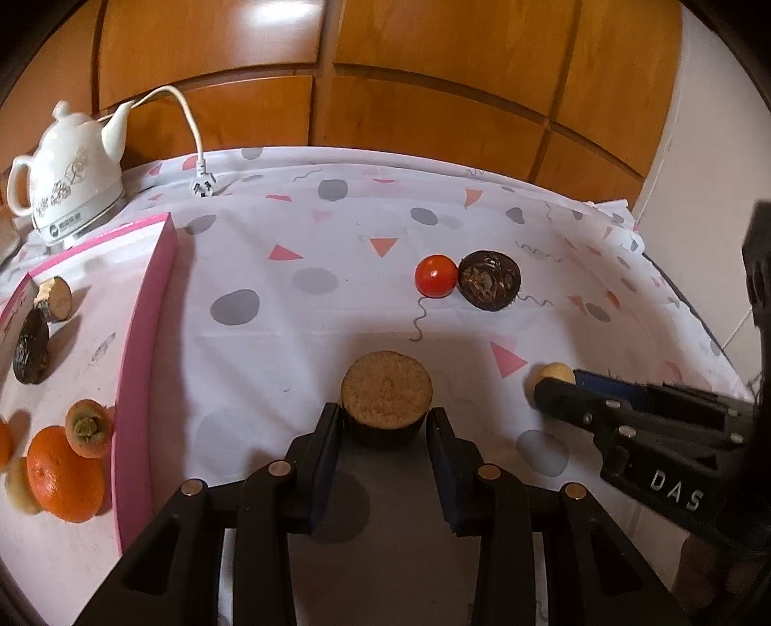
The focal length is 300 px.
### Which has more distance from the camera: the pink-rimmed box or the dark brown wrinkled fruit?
dark brown wrinkled fruit

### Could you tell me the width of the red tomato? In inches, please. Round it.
1

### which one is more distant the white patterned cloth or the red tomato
red tomato

